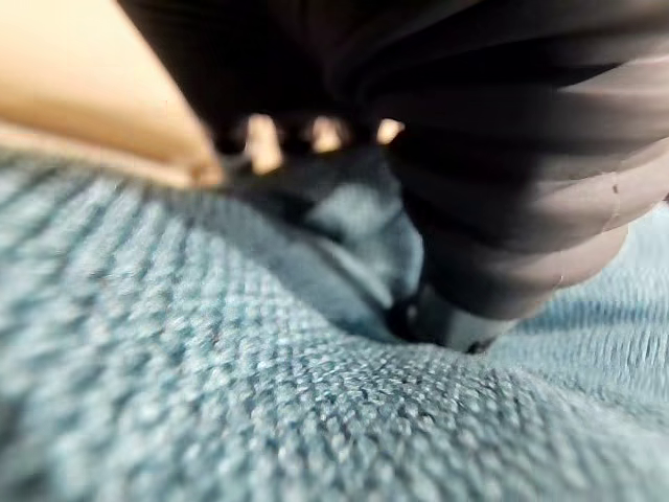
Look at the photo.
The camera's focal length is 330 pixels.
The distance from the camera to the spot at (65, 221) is 6.3 cm.
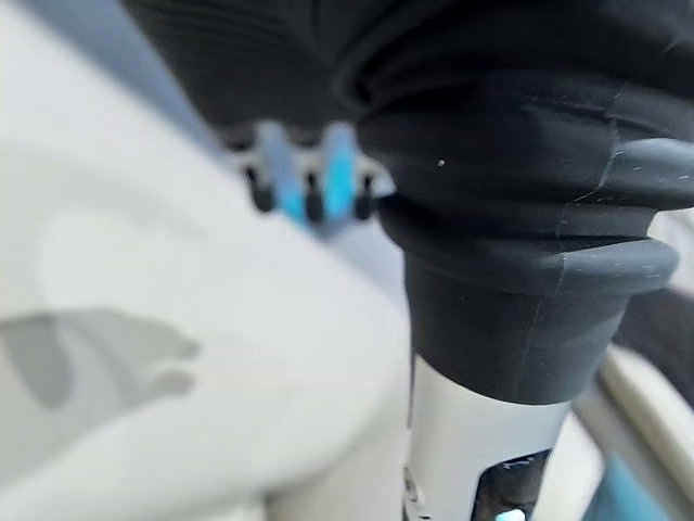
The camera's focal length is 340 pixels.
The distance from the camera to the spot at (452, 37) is 5.1 cm.
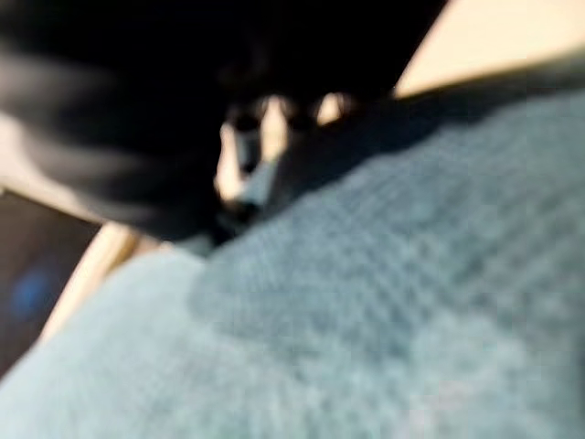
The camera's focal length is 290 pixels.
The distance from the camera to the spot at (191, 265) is 8.6 cm.
